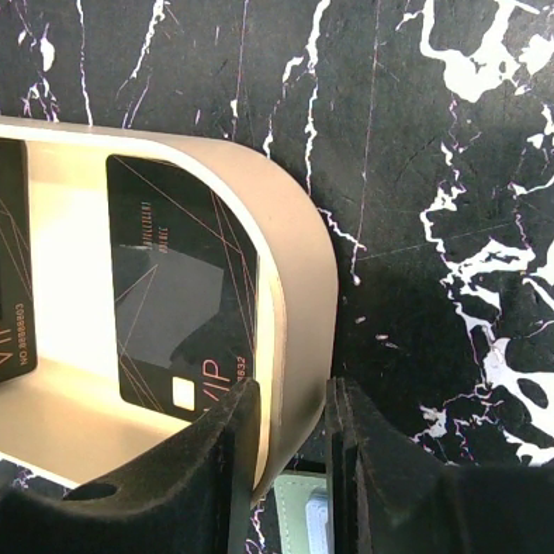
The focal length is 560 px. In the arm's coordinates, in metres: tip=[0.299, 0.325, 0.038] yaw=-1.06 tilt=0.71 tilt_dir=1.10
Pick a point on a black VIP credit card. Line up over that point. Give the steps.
Black VIP credit card: at (183, 253)
Spot straight below the gripper: (324, 362)
Error right in the image ≈ -0.042 m
Error up in the image ≈ 0.032 m
Image right, in the arm's axes = (cos(yaw), sin(yaw)) = (cos(-1.06), sin(-1.06)) = (0.489, -0.872)
Image up, in the arm's axes = (-sin(yaw), cos(yaw)) = (0.872, 0.489)
Move = error right · image right + error up · image up = -0.042 · (0.489, -0.872) + 0.032 · (0.872, 0.489) = (0.007, 0.052) m
Target = tip + move = (0.299, 0.325) + (0.007, 0.052) = (0.306, 0.377) m
Distance to move = √(0.007² + 0.052²) = 0.052 m
Lined up before moving (within 0.02 m)? 0.052 ≥ 0.02, so no
